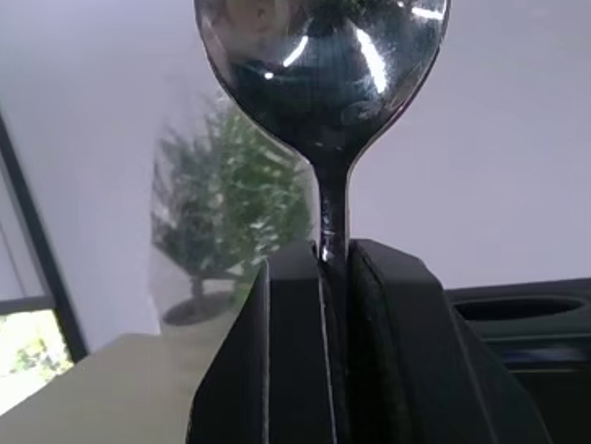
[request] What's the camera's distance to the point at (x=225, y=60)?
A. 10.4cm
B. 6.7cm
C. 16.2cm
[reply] A.
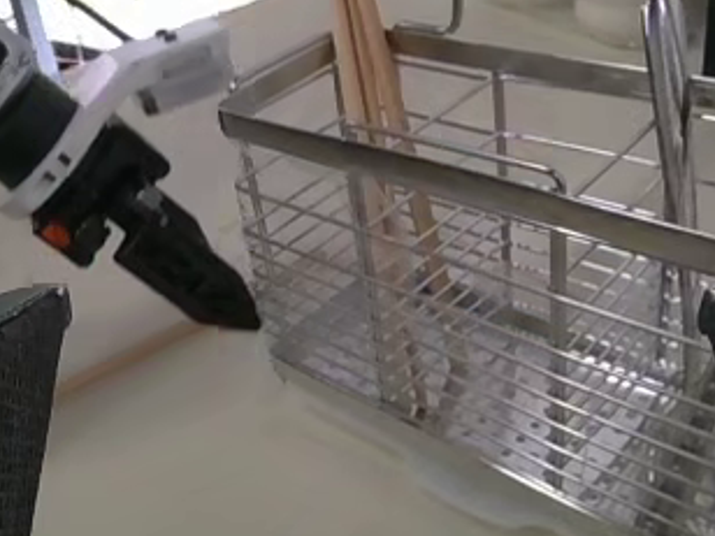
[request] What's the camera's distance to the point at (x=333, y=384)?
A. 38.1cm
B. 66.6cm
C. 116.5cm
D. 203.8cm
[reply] A.
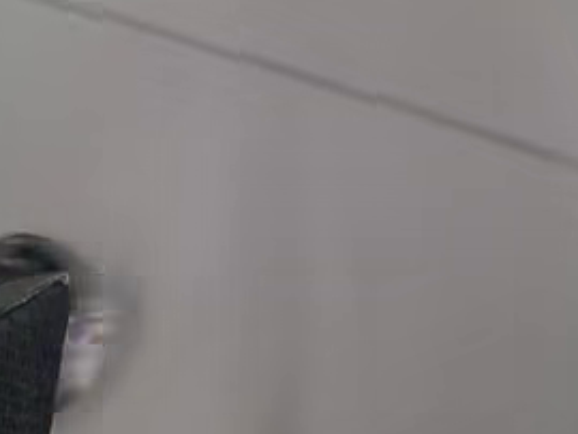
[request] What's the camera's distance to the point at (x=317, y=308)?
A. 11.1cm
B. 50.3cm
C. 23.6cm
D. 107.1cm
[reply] C.
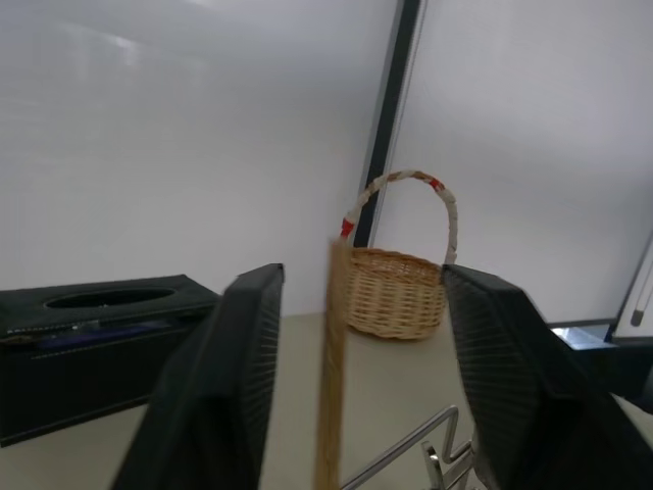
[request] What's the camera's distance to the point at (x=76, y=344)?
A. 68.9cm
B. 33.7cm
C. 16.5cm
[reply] B.
